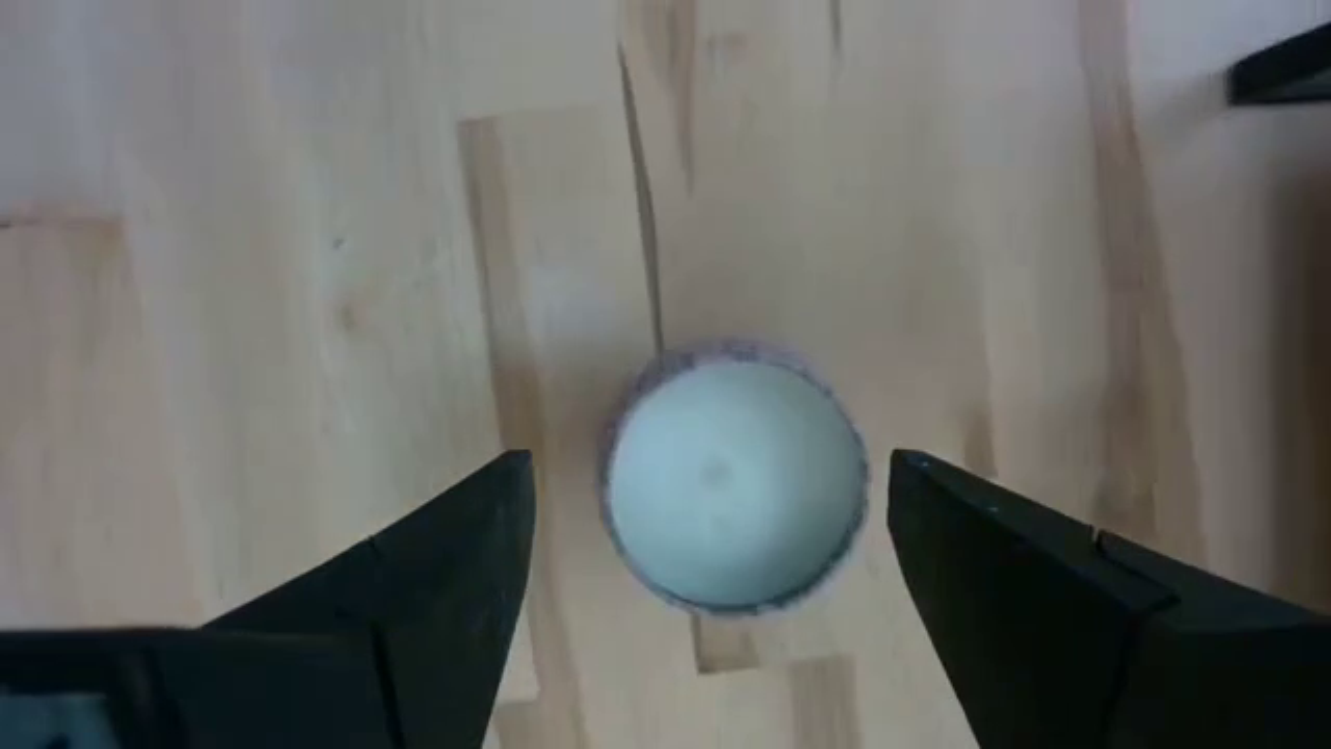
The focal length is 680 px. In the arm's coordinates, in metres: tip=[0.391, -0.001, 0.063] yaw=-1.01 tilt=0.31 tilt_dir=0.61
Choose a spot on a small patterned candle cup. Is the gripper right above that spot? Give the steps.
Small patterned candle cup: at (735, 481)
Going straight down, the gripper lands at: (713, 443)
Error right in the picture ≈ 0.005 m
Error up in the picture ≈ -0.009 m
Picture right, in the arm's axes = (cos(yaw), sin(yaw)) = (cos(-1.01), sin(-1.01)) = (0.532, -0.847)
Picture up, in the arm's axes = (-sin(yaw), cos(yaw)) = (0.847, 0.532)
Move = error right × picture right + error up × picture up = 0.005 × (0.532, -0.847) + (-0.009) × (0.847, 0.532) = (-0.005, -0.009) m
Goal = tip + move = (0.391, -0.001) + (-0.005, -0.009) = (0.386, -0.010) m
Distance to move = √((-0.005)² + (-0.009)²) = 0.010 m
Lined up (within 0.02 m)? 0.010 < 0.02, so yes
